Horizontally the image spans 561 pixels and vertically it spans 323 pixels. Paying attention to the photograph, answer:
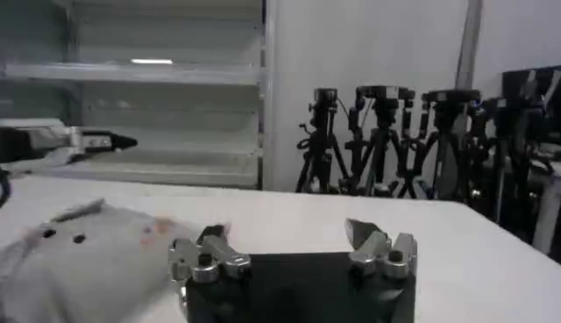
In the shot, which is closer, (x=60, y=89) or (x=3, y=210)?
(x=3, y=210)

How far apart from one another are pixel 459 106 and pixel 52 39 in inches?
69.40

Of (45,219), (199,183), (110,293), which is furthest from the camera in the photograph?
(199,183)

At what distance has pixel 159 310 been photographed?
0.303 m

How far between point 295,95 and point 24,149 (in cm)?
139.2

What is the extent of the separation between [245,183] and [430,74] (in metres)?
1.227

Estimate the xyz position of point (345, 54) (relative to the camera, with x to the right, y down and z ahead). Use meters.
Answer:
(0.330, -0.598, 1.545)

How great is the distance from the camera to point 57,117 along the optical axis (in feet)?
4.276

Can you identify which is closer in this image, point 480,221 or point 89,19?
point 480,221

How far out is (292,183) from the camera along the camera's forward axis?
162.5 centimetres

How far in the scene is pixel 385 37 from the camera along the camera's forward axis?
5.060 ft

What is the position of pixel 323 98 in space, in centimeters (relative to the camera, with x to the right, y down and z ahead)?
(14.6, -25.6, 108.9)

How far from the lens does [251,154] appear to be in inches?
55.75

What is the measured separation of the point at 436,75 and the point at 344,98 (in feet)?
1.744

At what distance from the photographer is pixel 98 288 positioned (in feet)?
1.004

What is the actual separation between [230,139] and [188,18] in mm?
595

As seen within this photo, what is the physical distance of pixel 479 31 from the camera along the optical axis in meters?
1.555

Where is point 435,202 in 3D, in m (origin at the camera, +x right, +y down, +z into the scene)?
(0.351, 0.081, 0.671)

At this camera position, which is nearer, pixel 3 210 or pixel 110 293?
pixel 110 293

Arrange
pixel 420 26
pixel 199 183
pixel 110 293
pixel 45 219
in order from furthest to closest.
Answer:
pixel 420 26, pixel 199 183, pixel 45 219, pixel 110 293

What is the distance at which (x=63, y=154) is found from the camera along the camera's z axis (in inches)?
9.65

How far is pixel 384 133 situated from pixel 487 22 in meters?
0.999

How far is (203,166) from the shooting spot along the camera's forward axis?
3.905 feet
